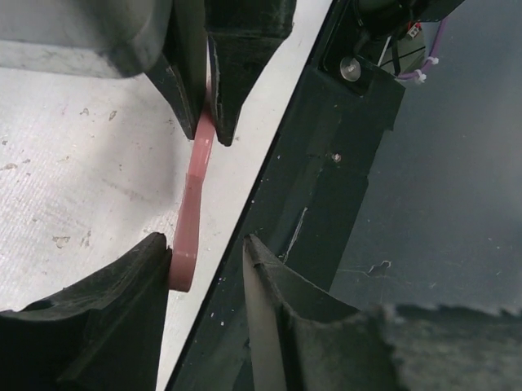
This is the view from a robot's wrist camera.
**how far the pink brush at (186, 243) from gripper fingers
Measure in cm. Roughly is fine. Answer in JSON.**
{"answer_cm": 2}

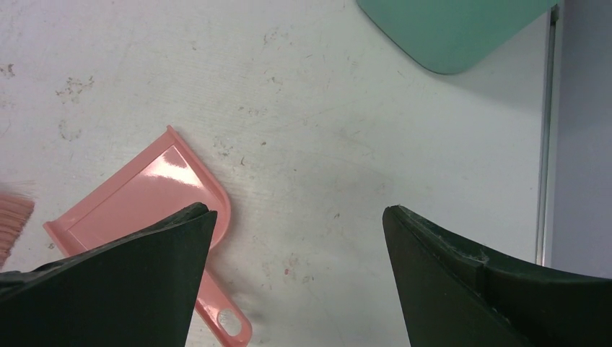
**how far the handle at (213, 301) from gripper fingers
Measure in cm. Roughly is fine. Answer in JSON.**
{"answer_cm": 16}

